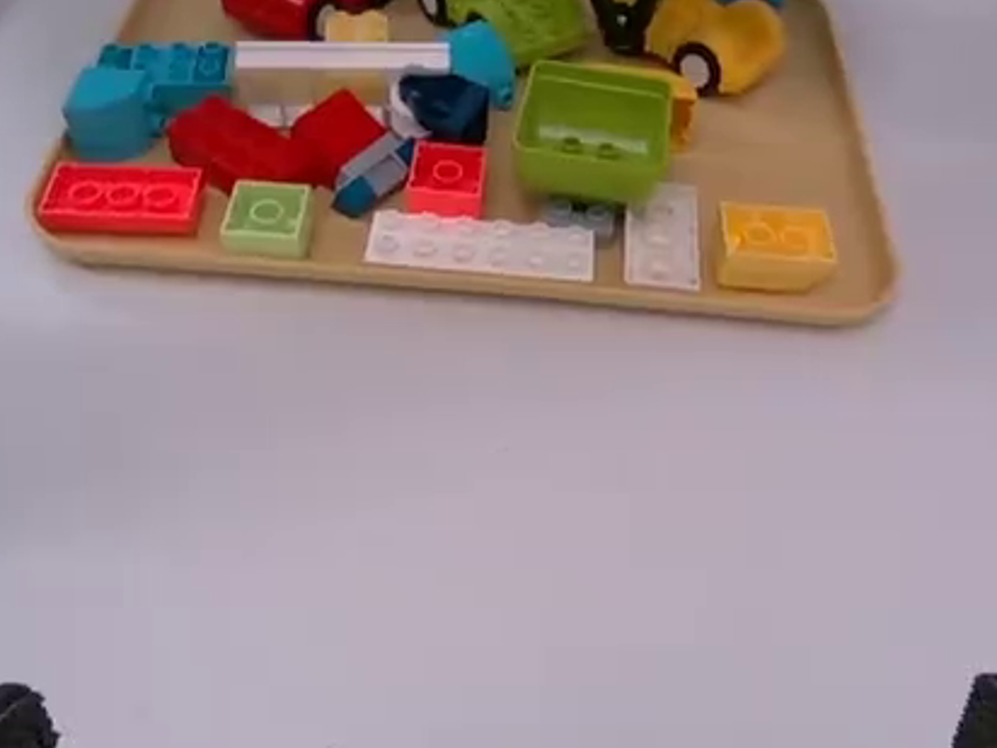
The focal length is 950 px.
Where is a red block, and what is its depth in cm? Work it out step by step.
Pixel: (90, 199)
Edge pixels: (42, 197), (202, 201)
Apparent size = sqrt((202 - 42)**2 + (201 - 197)**2) = 160 px
Real size ~ 6.9 cm
Distance = focal length * real size / apparent size = 950 * 6.9 / 160 = 41.0 cm
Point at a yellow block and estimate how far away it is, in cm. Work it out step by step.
Pixel: (777, 248)
Edge pixels: (721, 244), (834, 253)
Apparent size = sqrt((834 - 721)**2 + (253 - 244)**2) = 113 px
Real size ~ 4.9 cm
Distance = focal length * real size / apparent size = 950 * 4.9 / 113 = 41.2 cm
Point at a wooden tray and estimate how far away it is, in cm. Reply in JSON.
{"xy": [777, 144], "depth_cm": 47.7}
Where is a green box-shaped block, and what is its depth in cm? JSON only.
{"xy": [589, 139], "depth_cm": 43.4}
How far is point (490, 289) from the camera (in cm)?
39.9
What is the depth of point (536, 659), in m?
0.311
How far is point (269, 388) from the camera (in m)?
0.370
